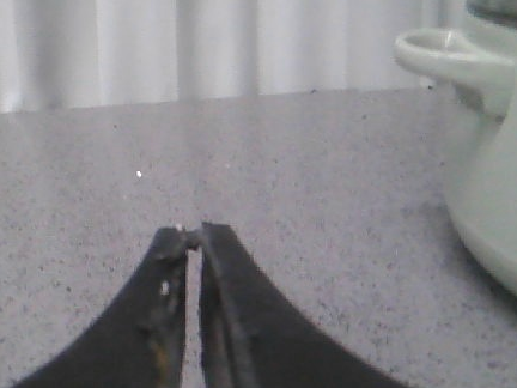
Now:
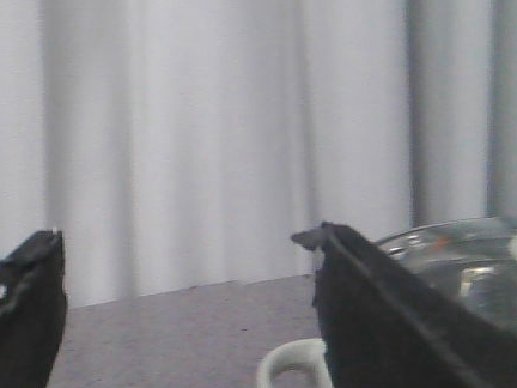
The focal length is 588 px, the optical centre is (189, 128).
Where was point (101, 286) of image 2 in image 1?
[225, 82]
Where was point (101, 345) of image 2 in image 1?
[226, 120]
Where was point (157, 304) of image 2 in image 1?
[278, 98]
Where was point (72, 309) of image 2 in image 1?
[199, 99]
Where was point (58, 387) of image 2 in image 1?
[190, 140]
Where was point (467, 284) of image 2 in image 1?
out of view
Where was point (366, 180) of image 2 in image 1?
out of view
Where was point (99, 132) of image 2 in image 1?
out of view
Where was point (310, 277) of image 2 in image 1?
[433, 86]
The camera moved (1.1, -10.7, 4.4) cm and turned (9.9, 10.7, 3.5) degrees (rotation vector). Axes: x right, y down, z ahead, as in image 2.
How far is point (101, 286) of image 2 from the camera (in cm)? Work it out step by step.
Match in image 1: (225, 82)
Lens distortion: small
With the camera's turn undone = (225, 82) rotated by (-9.9, -10.7, -3.5) degrees = (115, 185)
Disparity in y = 185 − 286 = -101 px
Pixels from centre = 185 − 128 = 57 px
Depth = (focal length × move down − pixels from centre × move ahead) ÷ disparity = (588 × (-10.7) − 57 × 4.4) ÷ (-101) = (-6291.6 − 250.8) ÷ (-101) = -6542.4 ÷ (-101) = 64.8 cm
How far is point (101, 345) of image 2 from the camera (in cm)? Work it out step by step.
Match in image 1: (226, 120)
Lens distortion: small
With the camera's turn undone = (226, 120) rotated by (-9.9, -10.7, -3.5) degrees = (118, 224)
Disparity in y = 224 − 345 = -121 px
Pixels from centre = 224 − 128 = 96 px
Depth = (focal length × move down − pixels from centre × move ahead) ÷ disparity = (588 × (-10.7) − 96 × 4.4) ÷ (-121) = (-6291.6 − 422.4) ÷ (-121) = -6714 ÷ (-121) = 55.5 cm
